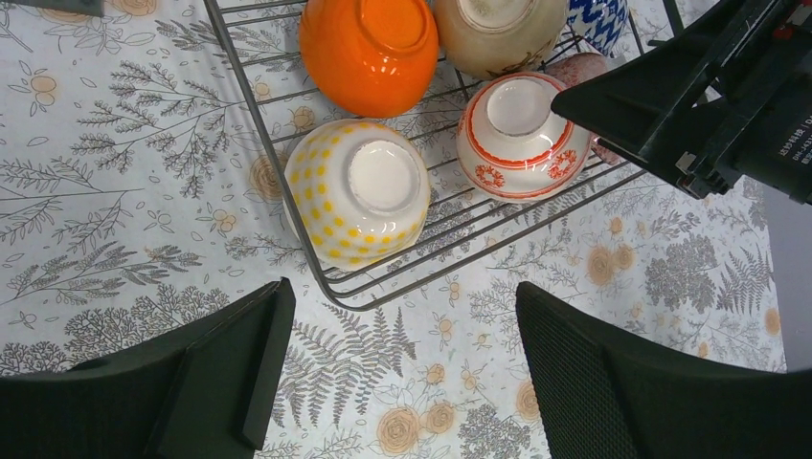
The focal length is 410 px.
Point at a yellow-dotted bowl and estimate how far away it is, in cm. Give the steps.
Pixel: (356, 176)
Endpoints: (335, 121), (388, 253)
Apparent span = √((388 − 335)² + (253 − 121)²) = 142 px
True span ≈ 10.3 cm
Depth = focal length × true span / apparent span = 410 × 10.3 / 142 = 29.7 cm
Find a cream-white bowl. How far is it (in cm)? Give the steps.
Pixel: (523, 148)
Endpoints: (490, 83), (550, 196)
Apparent span = √((550 − 490)² + (196 − 83)²) = 128 px
True span ≈ 10.1 cm
Depth = focal length × true span / apparent span = 410 × 10.1 / 128 = 32.4 cm
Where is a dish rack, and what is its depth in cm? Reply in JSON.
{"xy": [466, 215], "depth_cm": 40.1}
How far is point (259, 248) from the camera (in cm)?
31.9
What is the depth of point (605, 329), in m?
0.097
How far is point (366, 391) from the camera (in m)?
0.344
